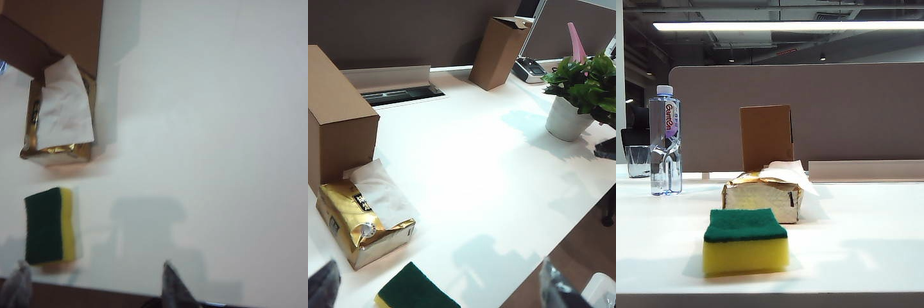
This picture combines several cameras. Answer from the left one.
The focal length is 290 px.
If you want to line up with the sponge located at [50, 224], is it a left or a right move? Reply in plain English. Aligning the TCP with the sponge located at [50, 224] requires a shift to the left.
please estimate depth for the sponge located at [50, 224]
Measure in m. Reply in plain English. The distance from the camera to the sponge located at [50, 224] is 0.412 m.
